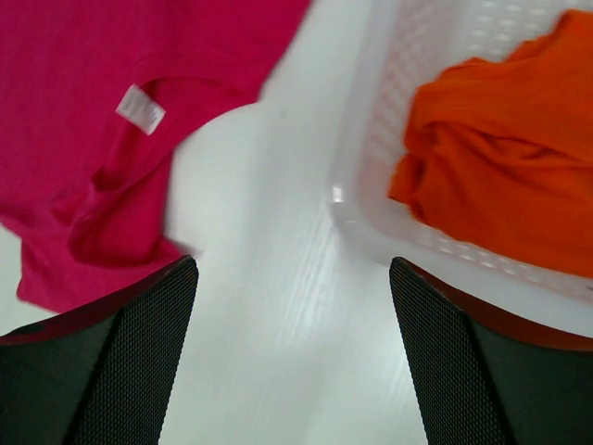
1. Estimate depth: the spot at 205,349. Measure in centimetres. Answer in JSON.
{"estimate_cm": 33.0}
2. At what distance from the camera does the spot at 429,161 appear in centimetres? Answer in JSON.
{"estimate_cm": 20.9}
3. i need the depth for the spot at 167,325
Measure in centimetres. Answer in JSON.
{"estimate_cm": 11.8}
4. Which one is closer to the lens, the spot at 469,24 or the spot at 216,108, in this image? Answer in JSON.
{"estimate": "spot at 469,24"}
